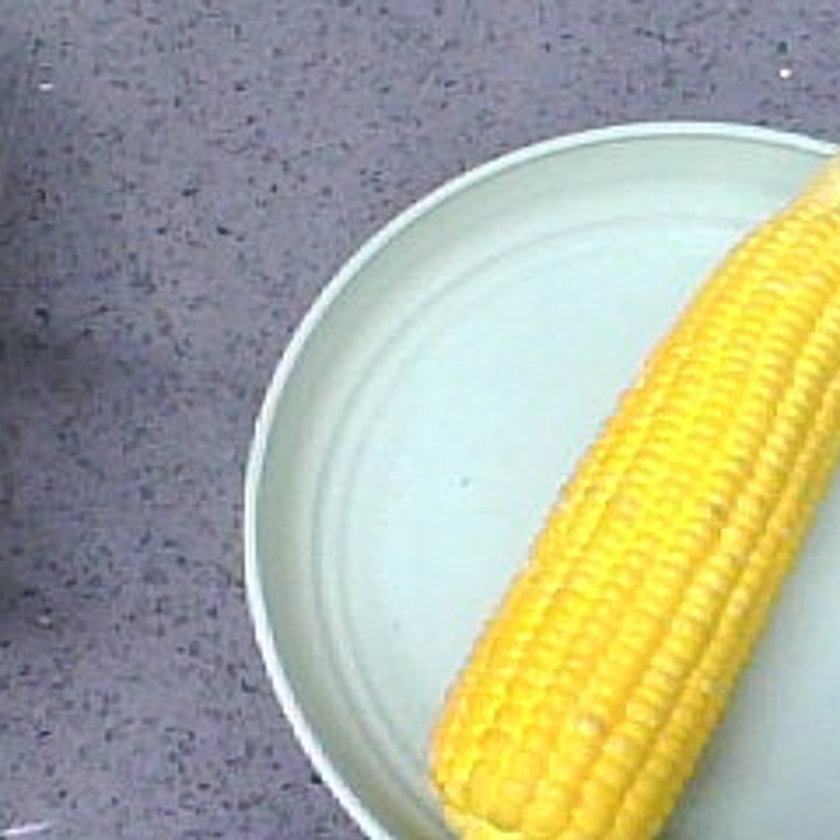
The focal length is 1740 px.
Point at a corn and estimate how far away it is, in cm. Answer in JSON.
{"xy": [586, 705], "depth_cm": 33.8}
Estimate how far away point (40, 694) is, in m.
0.397
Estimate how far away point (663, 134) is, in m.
0.414
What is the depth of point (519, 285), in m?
0.416
